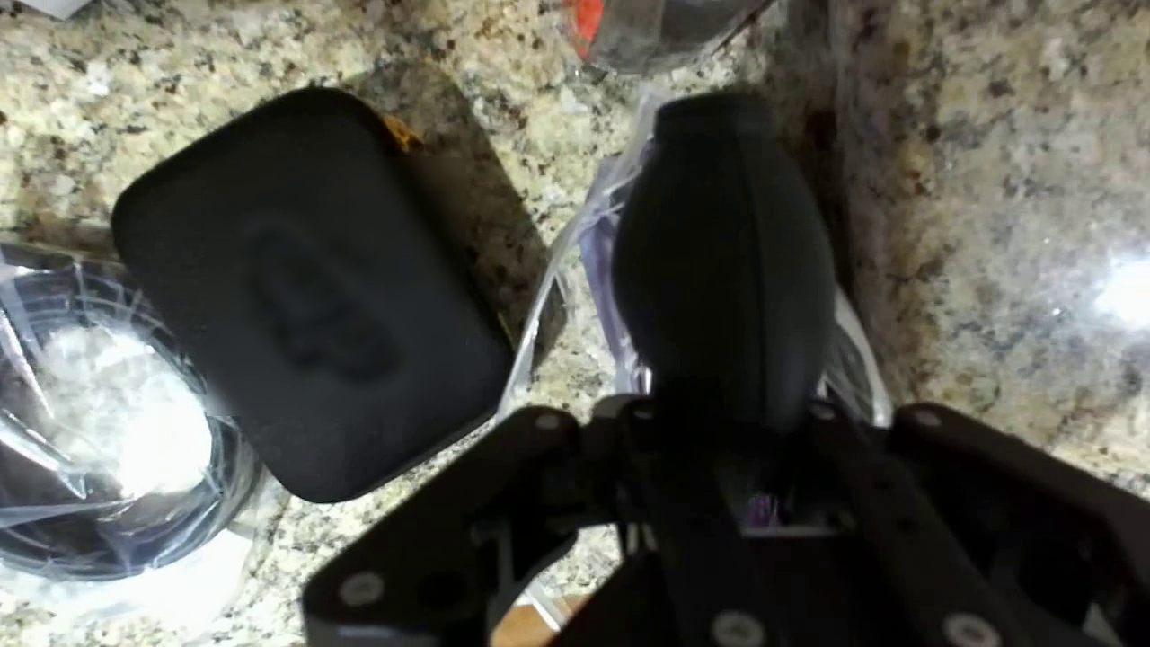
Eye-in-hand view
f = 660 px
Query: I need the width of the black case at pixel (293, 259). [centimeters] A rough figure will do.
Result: 9cm
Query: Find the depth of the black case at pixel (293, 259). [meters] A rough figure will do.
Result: 0.22m
